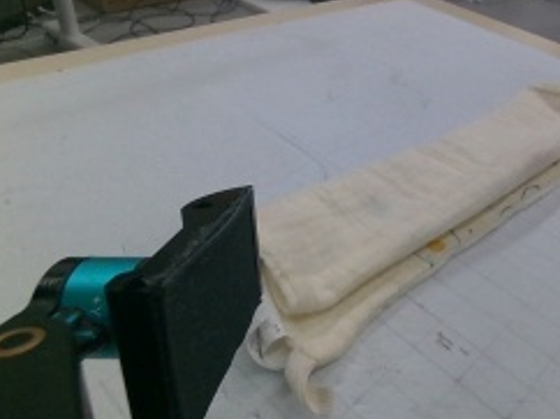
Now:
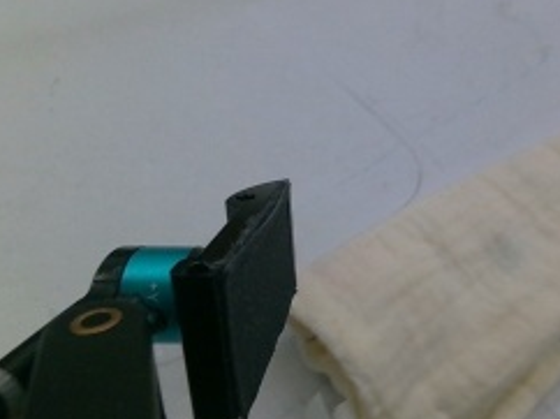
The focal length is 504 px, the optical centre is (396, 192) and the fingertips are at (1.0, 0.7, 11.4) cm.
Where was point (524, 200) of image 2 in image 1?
[392, 177]
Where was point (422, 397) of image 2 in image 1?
[315, 282]
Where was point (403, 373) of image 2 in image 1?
[300, 266]
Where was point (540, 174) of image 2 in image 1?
[405, 162]
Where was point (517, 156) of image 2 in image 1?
[391, 155]
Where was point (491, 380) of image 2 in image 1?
[361, 269]
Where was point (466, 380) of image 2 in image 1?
[345, 272]
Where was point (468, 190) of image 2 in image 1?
[352, 173]
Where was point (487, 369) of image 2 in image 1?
[358, 263]
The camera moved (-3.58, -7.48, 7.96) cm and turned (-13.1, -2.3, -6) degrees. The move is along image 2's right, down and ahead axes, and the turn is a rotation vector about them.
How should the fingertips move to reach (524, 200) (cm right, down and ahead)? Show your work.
In image 1: (392, 177)
Lens distortion: small
With the camera's turn undone = (392, 177) rotated by (13.1, 2.3, 6) degrees = (420, 60)
Disparity in y = 60 - 200 = -140 px
Pixels from centre = 60 - 192 = -132 px
Depth = (focal length · move down - pixels from centre · move ahead) / disparity = (504 · (-7.48) - (-132) · 7.96) / (-140) = (-3769.92 - (-1050.72)) / (-140) = -2719.2 / (-140) = 19.4 cm
Right of the camera = (x - centre x) · depth / focal length = (524 - 396) · 19.4 / 504 = 4.9 cm
Down from the camera = (y - centre y) · depth / focal length = (200 - 192) · 19.4 / 504 = 0.3 cm
From the fingertips = (right, down, depth) - fingertips = (4.9, 0.3, 19.4) - (1.0, 0.7, 11.4) = (3.9, -0.4, 8.0) cm
Is that point where the fingertips would close? no
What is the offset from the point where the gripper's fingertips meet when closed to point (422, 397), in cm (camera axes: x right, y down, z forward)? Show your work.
In image 1: (315, 282)
Lens distortion: small
With the camera's turn undone = (315, 282) rotated by (13.1, 2.3, 6) degrees = (334, 158)
Disparity in y = 158 - 397 = -239 px
Pixels from centre = 158 - 192 = -34 px
Depth = (focal length · move down - pixels from centre · move ahead) / disparity = (504 · (-7.48) - (-34) · 7.96) / (-239) = (-3769.92 - (-270.64)) / (-239) = -3499.28 / (-239) = 14.6 cm
Right of the camera = (x - centre x) · depth / focal length = (422 - 396) · 14.6 / 504 = 0.8 cm
Down from the camera = (y - centre y) · depth / focal length = (397 - 192) · 14.6 / 504 = 5.9 cm
From the fingertips = (right, down, depth) - fingertips = (0.8, 5.9, 14.6) - (1.0, 0.7, 11.4) = (-0.2, 5.2, 3.2) cm
Is that point where the fingertips would close? no
